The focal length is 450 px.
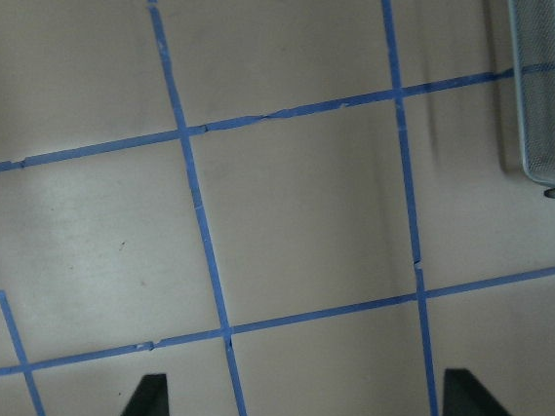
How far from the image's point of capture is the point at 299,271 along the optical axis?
0.531 meters

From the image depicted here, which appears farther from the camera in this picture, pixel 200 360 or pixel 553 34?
pixel 200 360

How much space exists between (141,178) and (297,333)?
0.257 m

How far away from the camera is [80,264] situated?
51.5 centimetres

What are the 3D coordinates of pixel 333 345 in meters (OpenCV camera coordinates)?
(0.068, 0.168, 0.551)

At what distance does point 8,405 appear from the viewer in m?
0.543

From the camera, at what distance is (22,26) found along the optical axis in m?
0.465

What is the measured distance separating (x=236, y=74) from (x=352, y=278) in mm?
266

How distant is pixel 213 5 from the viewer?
47.1cm

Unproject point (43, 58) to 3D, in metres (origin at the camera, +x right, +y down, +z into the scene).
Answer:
(-0.244, -0.156, 0.472)

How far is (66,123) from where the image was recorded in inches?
19.10

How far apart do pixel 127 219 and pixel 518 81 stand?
1.471 feet

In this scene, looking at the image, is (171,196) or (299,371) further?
(299,371)

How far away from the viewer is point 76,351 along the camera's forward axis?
53.5cm

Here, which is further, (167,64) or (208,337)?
(208,337)

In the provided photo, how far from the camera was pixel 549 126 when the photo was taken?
47.4 cm

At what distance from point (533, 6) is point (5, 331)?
685mm

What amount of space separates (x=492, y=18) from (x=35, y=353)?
2.100 feet

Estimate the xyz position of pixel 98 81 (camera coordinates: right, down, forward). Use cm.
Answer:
(-19.0, -13.4, 47.9)

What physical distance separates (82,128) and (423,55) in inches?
14.75

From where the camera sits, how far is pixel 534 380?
57.5 cm
